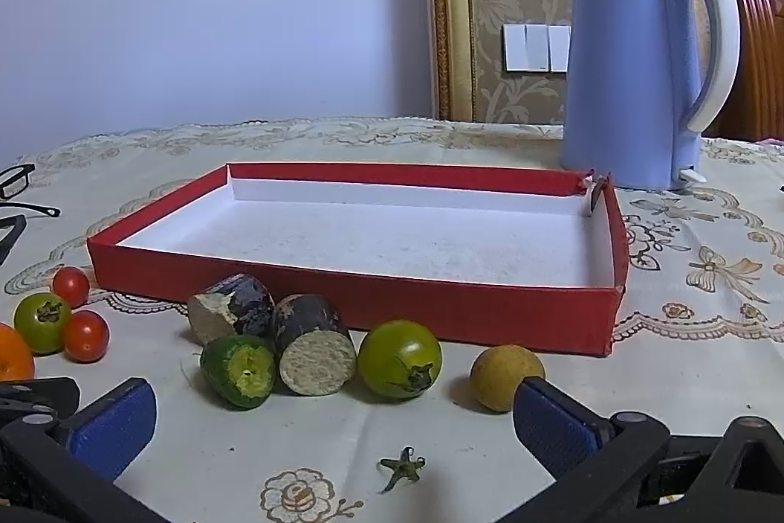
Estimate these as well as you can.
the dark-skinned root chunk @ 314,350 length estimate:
4.5 centimeters
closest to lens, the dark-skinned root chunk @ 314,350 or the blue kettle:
The dark-skinned root chunk
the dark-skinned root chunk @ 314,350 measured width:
3.2 centimeters
